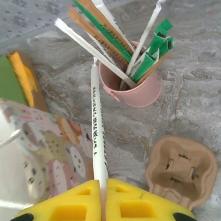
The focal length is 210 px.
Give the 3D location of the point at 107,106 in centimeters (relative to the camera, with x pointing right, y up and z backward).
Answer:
(-0.7, 1.0, -48.5)

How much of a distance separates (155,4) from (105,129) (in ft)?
1.027

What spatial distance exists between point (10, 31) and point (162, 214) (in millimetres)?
723

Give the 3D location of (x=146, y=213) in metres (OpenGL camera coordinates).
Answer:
(0.012, -0.035, -0.072)

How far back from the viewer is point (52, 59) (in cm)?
57.6

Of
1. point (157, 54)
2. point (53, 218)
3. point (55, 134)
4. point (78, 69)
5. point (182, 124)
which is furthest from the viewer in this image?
point (78, 69)

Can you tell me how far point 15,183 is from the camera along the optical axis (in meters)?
0.198

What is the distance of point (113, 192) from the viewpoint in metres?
0.078

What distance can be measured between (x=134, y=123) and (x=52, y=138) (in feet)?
0.677

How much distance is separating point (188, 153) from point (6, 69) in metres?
0.486

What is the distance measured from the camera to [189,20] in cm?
45.8

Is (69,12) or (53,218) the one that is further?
(69,12)

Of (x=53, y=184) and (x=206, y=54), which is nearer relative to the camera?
(x=53, y=184)

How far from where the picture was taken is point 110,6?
0.546 m

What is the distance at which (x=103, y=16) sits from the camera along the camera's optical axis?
321 mm

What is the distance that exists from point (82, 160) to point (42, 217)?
0.967ft

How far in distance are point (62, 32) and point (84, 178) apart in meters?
0.423

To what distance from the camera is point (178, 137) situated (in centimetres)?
36.6

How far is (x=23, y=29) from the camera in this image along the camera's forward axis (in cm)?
64.2

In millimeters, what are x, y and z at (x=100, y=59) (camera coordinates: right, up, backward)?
(-17, 90, -372)

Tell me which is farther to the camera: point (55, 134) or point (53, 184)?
point (55, 134)

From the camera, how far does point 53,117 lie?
1.112 feet

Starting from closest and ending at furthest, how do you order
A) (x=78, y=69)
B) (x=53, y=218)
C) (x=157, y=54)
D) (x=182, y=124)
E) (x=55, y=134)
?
(x=53, y=218) → (x=157, y=54) → (x=55, y=134) → (x=182, y=124) → (x=78, y=69)
